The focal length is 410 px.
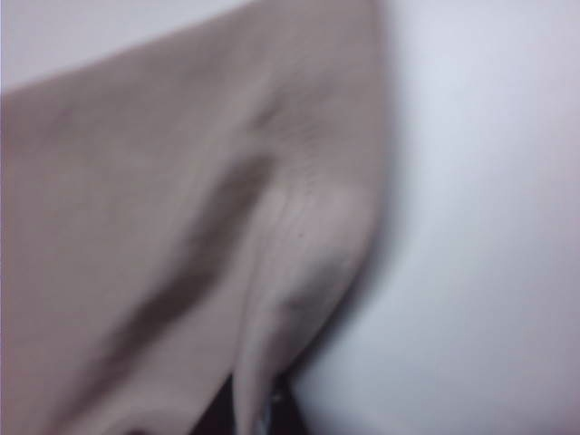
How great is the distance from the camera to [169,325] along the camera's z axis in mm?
121

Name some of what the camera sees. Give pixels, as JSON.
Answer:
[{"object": "T-shirt", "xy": [181, 253]}]

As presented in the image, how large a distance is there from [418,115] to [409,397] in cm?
6.6

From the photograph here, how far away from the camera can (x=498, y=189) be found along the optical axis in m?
0.092

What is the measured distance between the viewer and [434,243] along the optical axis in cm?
9.6

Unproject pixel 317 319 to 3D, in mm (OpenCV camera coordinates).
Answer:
(6, 26, 104)

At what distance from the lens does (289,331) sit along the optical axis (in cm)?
10.2

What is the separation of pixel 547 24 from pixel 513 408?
8.4 centimetres

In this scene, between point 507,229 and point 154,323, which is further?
point 154,323

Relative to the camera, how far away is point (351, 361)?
98 millimetres

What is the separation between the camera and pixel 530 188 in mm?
90

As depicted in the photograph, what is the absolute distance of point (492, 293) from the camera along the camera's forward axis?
8.9cm

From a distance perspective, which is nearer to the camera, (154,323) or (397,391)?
(397,391)

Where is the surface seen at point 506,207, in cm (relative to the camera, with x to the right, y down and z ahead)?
(4.6, -0.2, 9.1)

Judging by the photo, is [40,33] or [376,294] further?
[40,33]

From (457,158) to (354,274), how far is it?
0.037 metres

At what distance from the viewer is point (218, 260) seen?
4.67 inches

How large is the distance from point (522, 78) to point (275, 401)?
8.8 cm
